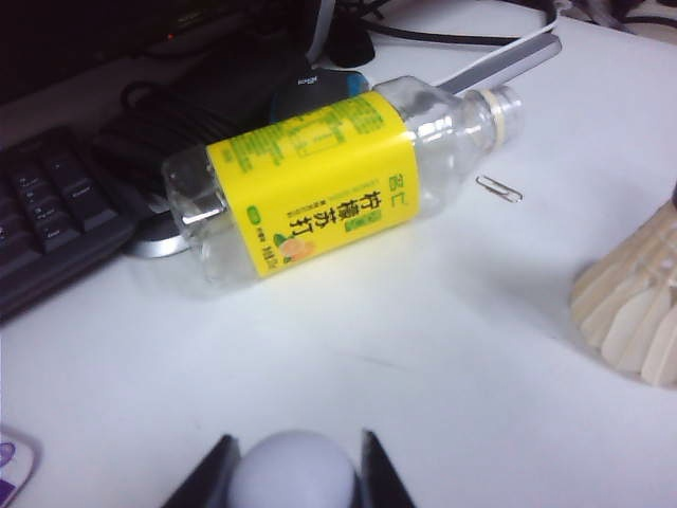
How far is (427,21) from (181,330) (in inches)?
13.12

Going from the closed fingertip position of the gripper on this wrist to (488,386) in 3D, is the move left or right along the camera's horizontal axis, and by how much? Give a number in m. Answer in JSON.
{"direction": "right", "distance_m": 0.062}

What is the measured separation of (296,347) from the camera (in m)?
0.205

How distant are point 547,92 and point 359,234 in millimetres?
177

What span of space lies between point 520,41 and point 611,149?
0.407 feet

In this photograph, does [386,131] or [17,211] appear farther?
[17,211]

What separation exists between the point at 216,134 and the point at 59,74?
82 mm

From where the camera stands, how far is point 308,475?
87 millimetres

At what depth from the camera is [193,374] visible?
0.665 ft

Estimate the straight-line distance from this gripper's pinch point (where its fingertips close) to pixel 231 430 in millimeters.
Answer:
99

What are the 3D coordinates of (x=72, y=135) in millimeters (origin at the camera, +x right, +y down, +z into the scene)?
(-173, -75, 304)

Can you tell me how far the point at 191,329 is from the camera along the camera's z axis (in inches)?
8.61

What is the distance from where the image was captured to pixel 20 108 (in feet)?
0.993

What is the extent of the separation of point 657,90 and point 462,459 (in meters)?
0.265

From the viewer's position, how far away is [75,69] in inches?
8.95

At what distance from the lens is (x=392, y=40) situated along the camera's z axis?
391 millimetres

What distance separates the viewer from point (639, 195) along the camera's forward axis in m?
0.239

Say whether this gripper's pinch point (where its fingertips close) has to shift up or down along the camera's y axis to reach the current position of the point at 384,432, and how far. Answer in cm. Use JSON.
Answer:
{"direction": "down", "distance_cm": 2.7}

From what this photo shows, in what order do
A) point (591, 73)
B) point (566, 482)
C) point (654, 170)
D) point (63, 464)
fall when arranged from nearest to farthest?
point (566, 482) → point (63, 464) → point (654, 170) → point (591, 73)

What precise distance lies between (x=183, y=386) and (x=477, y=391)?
11.8 cm

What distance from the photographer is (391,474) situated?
8.2 cm

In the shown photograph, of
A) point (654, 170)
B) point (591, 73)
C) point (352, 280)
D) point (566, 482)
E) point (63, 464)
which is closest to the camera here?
point (566, 482)

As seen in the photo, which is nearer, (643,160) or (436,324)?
(436,324)

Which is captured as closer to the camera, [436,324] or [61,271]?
[436,324]

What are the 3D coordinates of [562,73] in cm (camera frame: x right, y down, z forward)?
(14.5, -12.3, 32.6)

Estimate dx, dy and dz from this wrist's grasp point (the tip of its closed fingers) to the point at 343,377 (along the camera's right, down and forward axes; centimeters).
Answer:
(0.8, 1.1, 9.8)

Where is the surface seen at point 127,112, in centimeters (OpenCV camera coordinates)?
(-13.1, -8.5, 28.8)
